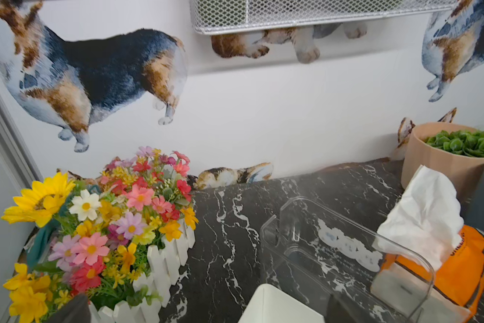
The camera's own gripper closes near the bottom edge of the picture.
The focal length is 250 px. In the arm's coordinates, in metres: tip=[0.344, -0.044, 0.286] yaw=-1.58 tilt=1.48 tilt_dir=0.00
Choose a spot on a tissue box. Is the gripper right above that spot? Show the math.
Tissue box: at (449, 306)
Spot straight below the gripper: below the image
Gap right in the image: about 0.279 m
Gap up in the image: about 0.119 m
Image right, in the arm's axes = (cos(yaw), sin(yaw)) = (cos(-1.58), sin(-1.58)) = (-0.009, -1.000)
Image up, in the arm's axes = (-sin(yaw), cos(yaw)) = (1.000, -0.009)
Move = gap right * image right + gap up * image up = 0.279 * (-0.009, -1.000) + 0.119 * (1.000, -0.009) = (0.116, -0.280) m
New position = tip + move = (0.344, -0.044) + (0.116, -0.280) = (0.460, -0.324) m
Length of the move = sqrt(0.116^2 + (-0.280)^2) = 0.303 m
Lined up (within 0.02 m)? 0.303 >= 0.02, so no
